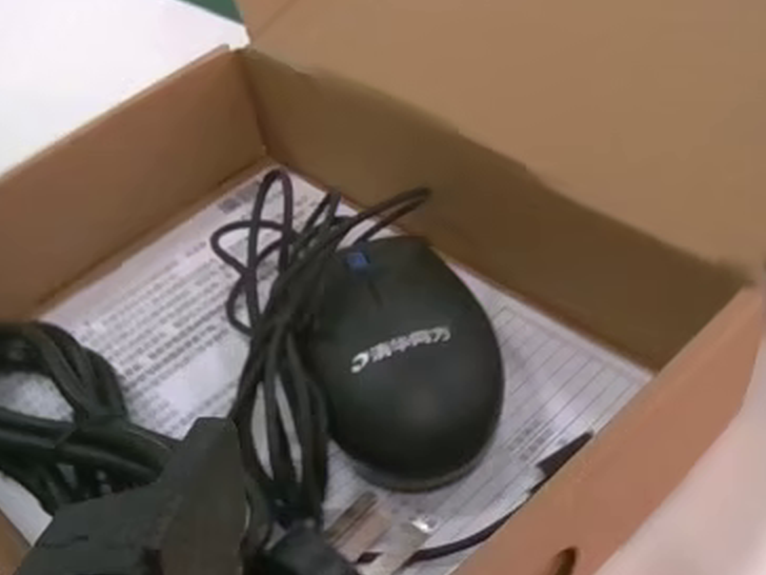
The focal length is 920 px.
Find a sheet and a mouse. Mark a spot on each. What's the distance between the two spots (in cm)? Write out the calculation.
Sheet: at (152, 306), depth ≈ 35.3 cm
Mouse: at (402, 363), depth ≈ 27.7 cm
Difference across the image ≈ 10.6 cm
Depth difference = 35.3 - 27.7 = 7.6 cm
Total distance = sqrt(difference across the image^2 + depth difference^2) = sqrt(10.6^2 + 7.6^2) = 13.0 cm
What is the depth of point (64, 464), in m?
0.287
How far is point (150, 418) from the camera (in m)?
0.319
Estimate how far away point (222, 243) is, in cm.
37.0
